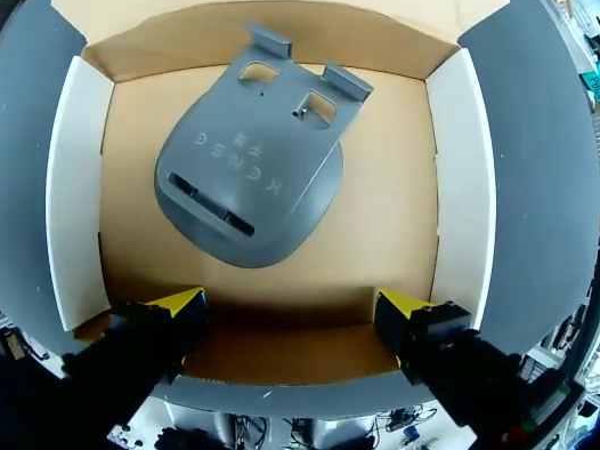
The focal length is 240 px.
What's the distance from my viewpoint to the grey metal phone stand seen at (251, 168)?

Around 80 mm.

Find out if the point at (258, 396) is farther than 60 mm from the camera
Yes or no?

Yes.

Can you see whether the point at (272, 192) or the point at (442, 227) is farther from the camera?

The point at (442, 227).

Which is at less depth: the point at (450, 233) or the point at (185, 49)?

The point at (185, 49).

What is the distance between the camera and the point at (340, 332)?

Around 108 mm.

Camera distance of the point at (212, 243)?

Around 89 mm.

